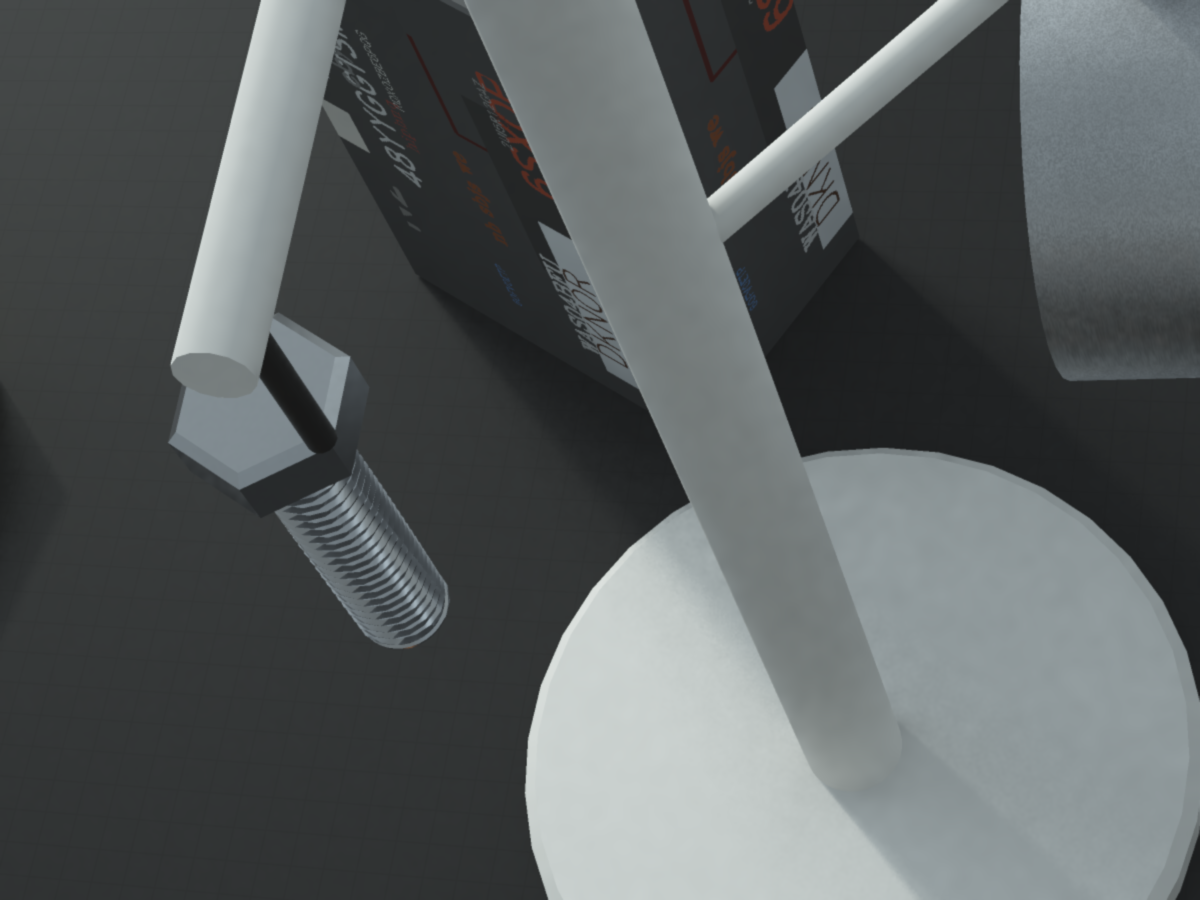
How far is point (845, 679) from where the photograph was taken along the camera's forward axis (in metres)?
0.556

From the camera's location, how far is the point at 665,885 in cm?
60.4

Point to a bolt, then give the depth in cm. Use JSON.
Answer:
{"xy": [318, 489], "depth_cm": 29.8}

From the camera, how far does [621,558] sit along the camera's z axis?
646mm

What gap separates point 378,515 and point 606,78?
0.086 meters

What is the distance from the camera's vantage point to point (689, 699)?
62.3 cm

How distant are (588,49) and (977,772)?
27.3 centimetres

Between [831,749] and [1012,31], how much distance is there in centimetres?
21.5

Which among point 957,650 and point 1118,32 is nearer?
point 1118,32

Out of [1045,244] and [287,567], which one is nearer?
[1045,244]

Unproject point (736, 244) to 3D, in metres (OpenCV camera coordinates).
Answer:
(0.031, -0.047, 0.635)

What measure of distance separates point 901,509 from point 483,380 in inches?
4.65

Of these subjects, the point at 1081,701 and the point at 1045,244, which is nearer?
the point at 1045,244

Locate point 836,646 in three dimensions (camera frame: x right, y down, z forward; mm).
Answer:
(46, 38, 542)

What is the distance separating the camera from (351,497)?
1.022 ft

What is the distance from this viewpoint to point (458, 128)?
0.596 meters

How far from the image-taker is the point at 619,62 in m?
0.376

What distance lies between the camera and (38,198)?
0.751 metres
